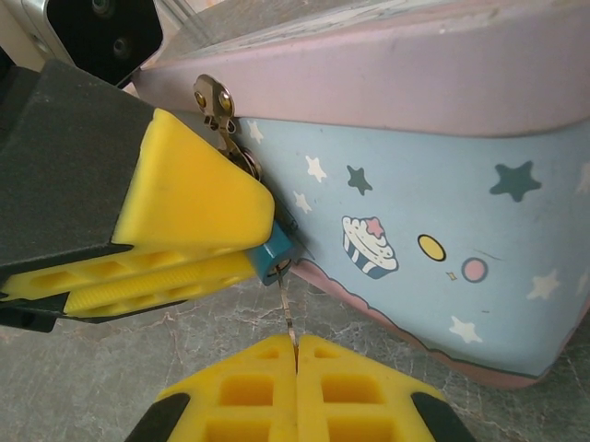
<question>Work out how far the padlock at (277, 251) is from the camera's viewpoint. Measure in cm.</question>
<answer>9.8</answer>
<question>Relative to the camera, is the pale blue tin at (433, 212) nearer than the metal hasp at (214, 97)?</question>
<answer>Yes.</answer>
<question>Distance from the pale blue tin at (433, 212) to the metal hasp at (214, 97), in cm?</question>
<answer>6.7</answer>
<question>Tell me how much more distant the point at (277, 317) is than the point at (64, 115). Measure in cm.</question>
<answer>12.0</answer>
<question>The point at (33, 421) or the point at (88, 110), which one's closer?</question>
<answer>point at (88, 110)</answer>
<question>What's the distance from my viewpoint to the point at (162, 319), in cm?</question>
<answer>26.2</answer>
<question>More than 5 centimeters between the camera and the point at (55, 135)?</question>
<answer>Yes.</answer>
